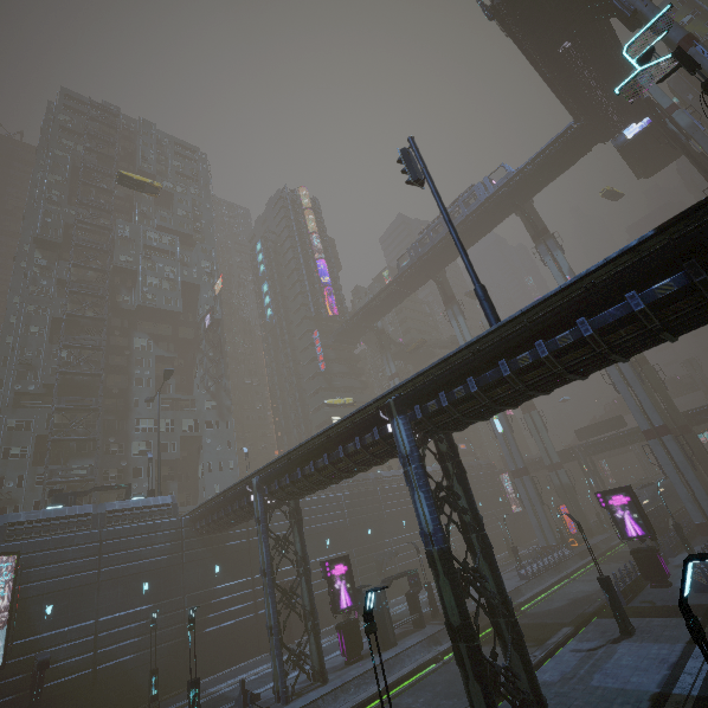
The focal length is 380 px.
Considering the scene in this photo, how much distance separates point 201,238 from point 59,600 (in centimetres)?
5855

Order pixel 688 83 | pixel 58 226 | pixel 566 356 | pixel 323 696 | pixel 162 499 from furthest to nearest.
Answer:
pixel 688 83 → pixel 58 226 → pixel 162 499 → pixel 323 696 → pixel 566 356

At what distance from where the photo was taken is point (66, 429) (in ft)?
133

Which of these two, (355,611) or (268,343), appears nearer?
(355,611)

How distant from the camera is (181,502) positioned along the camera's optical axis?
50728mm

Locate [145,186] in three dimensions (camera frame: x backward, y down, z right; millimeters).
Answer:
(-42105, -18735, -23440)

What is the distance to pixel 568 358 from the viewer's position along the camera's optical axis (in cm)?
1170

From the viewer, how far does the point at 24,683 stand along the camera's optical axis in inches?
915

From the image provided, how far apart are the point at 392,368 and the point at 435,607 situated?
41.6m

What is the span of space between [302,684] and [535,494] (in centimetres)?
3544

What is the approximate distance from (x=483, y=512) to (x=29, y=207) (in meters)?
82.7

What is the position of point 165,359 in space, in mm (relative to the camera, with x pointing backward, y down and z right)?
(-55038, 839, -27714)

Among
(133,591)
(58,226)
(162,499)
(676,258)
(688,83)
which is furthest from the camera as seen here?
(688,83)

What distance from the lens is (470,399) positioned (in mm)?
14062

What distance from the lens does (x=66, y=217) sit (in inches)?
2162

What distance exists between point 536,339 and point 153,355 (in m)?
53.3

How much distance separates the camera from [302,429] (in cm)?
6479

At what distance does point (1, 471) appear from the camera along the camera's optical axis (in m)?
37.6

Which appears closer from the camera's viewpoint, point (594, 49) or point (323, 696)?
point (323, 696)

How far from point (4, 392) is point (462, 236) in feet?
199

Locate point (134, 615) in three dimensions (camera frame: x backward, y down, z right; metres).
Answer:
(-28.01, 19.60, -16.48)

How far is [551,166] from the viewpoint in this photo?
46373mm

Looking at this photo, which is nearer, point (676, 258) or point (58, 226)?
point (676, 258)
